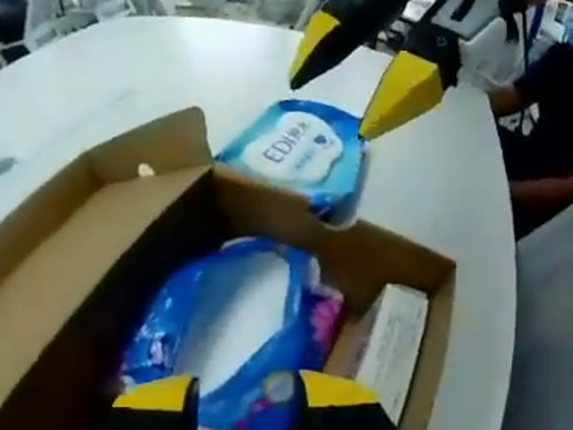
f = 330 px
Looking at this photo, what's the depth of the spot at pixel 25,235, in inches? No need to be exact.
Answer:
8 inches from the camera.
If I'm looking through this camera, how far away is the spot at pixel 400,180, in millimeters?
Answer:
Maybe 344 millimeters.
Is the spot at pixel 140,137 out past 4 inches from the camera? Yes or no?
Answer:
Yes.
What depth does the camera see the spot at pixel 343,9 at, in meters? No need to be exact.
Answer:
The depth is 0.15 meters.
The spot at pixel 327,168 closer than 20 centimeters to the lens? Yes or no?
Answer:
No.
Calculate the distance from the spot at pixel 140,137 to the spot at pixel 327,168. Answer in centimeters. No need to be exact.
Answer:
Straight line: 16 centimeters.
